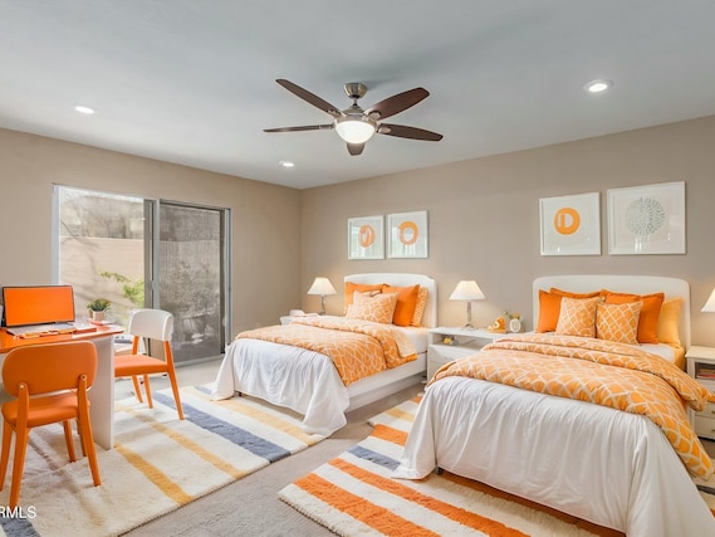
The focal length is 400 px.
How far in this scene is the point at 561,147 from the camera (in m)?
4.11

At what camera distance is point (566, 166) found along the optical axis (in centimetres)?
407

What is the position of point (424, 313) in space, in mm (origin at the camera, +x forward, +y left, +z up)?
(4966, -810, -554)

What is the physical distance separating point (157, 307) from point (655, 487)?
15.4 ft

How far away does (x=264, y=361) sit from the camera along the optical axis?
3584mm

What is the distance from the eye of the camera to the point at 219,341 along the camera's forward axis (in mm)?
5495

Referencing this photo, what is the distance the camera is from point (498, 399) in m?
2.27

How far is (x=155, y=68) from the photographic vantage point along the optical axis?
2.50m

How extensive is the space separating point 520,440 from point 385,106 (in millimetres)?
2042

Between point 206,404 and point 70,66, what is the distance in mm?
2786

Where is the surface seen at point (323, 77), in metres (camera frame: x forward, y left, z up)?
(2.64, 0.22, 1.25)

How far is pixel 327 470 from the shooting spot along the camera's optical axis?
8.33 ft

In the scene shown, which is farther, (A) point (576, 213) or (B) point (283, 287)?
(B) point (283, 287)

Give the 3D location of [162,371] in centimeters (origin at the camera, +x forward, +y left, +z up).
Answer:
(325, 159, -84)

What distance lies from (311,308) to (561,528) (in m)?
4.66

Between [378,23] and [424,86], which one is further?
[424,86]

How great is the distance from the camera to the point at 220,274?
5.46 m

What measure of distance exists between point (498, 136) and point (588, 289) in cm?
169

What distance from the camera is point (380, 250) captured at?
5.48 m

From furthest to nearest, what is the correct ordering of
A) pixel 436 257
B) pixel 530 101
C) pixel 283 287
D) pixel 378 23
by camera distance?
pixel 283 287, pixel 436 257, pixel 530 101, pixel 378 23

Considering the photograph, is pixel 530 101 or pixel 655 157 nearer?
pixel 530 101

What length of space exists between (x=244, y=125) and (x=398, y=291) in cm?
255

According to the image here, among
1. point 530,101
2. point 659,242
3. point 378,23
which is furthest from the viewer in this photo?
point 659,242
